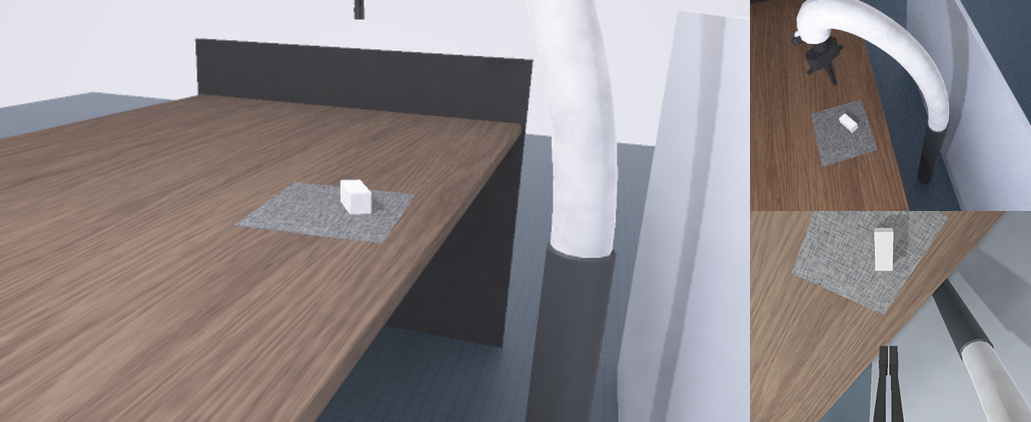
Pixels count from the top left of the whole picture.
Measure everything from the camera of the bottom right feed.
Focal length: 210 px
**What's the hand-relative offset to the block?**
Left: 0.9 cm; up: 0.0 cm; forward: 26.0 cm.

